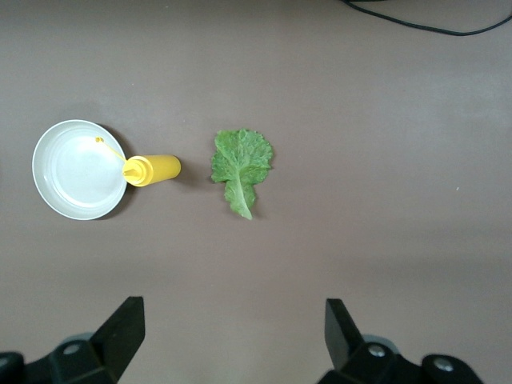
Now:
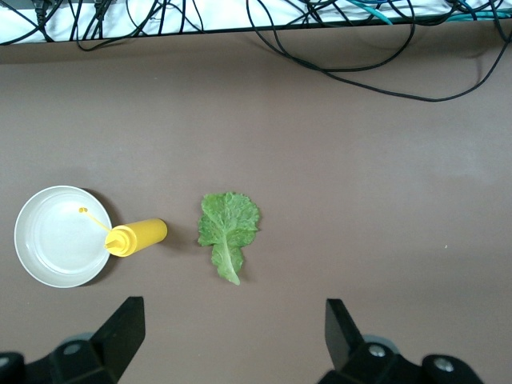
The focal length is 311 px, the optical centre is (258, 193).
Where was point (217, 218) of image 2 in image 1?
[230, 154]
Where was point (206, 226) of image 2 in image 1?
[219, 163]
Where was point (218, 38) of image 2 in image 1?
out of view
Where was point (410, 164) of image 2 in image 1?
[428, 103]
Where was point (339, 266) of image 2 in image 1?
[349, 204]
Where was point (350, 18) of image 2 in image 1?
out of view
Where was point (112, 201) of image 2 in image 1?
[125, 136]
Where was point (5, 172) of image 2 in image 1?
[17, 106]
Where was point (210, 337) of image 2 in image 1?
[222, 269]
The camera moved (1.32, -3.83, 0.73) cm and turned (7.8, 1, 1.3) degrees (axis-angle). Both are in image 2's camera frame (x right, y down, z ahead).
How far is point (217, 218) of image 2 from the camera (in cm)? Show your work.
In image 1: (230, 154)
Lens distortion: small
Corrected for the turn = (230, 154) rotated by (-7.8, -1, -1.3) degrees = (224, 197)
Shift in y = 197 - 218 = -21 px
Pixels from centre = 197 - 193 = 4 px
Depth = (focal length * move down - pixels from centre * move ahead) / shift = (311 * (-3.83) - 4 * 0.73) / (-21) = (-1191.13 - 2.92) / (-21) = -1194.05 / (-21) = 56.9 cm
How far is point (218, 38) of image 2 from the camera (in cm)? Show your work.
In image 1: out of view, so can't triangulate
Depth ~ 59.6 cm
